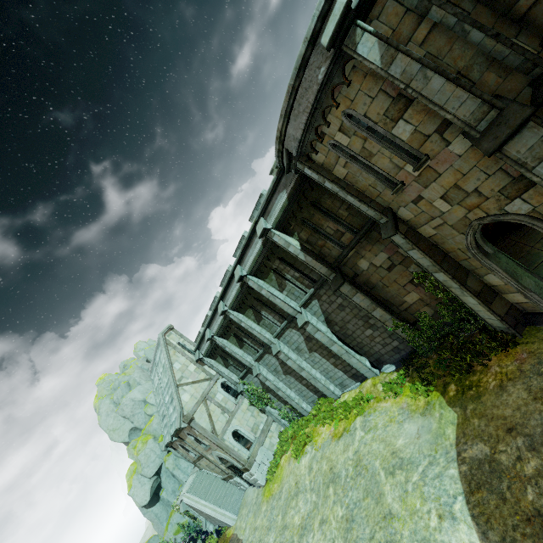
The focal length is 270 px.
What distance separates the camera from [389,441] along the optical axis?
10953 mm

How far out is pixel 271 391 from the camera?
21625 millimetres

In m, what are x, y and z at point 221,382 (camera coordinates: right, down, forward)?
(-4.29, 9.40, 23.05)

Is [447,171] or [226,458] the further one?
[226,458]

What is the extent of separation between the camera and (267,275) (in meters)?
15.6

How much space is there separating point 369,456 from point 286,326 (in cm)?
788

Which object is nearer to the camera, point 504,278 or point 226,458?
point 504,278

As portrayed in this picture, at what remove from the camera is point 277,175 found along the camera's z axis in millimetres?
11914

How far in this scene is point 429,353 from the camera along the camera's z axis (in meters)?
12.3

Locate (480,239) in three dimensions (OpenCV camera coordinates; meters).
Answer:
(6.27, -0.95, 8.14)

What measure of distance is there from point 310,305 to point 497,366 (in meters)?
8.34

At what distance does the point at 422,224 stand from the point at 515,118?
3.65 m

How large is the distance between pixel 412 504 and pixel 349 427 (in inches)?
226

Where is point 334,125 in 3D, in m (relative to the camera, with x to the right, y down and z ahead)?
(1.85, -4.25, 7.93)

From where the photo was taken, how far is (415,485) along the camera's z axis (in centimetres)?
845

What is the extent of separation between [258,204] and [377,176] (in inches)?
395

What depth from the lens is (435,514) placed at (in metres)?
7.41

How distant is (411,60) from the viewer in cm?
606

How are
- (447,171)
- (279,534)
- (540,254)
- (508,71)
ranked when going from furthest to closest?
(279,534) > (540,254) > (447,171) > (508,71)

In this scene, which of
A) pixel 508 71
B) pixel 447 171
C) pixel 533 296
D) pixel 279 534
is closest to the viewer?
pixel 508 71

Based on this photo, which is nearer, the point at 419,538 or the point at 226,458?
the point at 419,538

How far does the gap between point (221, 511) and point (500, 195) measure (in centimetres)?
2728

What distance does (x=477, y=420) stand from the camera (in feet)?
27.7
